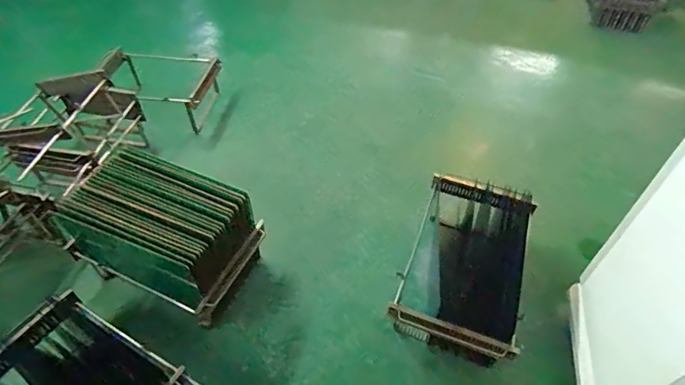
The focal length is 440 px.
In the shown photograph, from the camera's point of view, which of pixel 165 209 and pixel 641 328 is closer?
pixel 641 328

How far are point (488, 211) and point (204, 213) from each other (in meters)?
1.143

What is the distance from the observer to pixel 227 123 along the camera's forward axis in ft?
8.487

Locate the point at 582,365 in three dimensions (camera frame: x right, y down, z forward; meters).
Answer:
(0.831, 0.600, 1.504)

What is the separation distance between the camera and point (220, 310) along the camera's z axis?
173.9cm

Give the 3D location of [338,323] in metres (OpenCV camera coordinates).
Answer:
(-0.017, 0.494, 1.642)

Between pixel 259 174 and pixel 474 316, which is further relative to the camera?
pixel 259 174

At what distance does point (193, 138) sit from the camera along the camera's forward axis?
2.537m

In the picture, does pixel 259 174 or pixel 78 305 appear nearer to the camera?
pixel 78 305

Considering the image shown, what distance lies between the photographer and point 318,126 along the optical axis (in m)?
2.595

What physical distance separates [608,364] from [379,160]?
1.395 m

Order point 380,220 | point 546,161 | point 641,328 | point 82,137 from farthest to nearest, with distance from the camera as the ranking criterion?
point 546,161 → point 82,137 → point 380,220 → point 641,328

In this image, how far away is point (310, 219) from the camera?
6.367 feet

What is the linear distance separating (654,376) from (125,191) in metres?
1.817

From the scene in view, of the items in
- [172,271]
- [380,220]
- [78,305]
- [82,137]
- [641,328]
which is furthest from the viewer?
[82,137]

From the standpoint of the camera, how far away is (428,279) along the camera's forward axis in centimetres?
179.7

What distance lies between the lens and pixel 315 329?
1628 millimetres

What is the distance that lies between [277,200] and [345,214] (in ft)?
1.025

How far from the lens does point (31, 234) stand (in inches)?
66.24

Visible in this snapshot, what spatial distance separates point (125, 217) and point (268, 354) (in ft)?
2.460

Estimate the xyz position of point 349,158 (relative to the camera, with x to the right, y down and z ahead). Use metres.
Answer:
(0.037, -0.185, 2.385)

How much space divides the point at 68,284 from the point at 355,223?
47.23 inches

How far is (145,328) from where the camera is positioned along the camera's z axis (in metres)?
1.752
